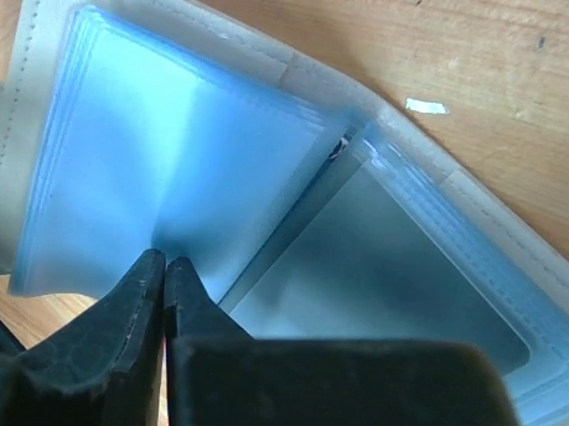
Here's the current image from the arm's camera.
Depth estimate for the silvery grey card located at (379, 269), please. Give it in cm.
13.5 cm
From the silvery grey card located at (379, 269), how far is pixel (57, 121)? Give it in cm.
9.0 cm
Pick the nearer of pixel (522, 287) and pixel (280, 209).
pixel (522, 287)
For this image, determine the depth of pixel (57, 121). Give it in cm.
13.2 cm
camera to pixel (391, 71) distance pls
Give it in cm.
12.0 cm
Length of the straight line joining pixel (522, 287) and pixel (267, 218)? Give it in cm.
5.9 cm
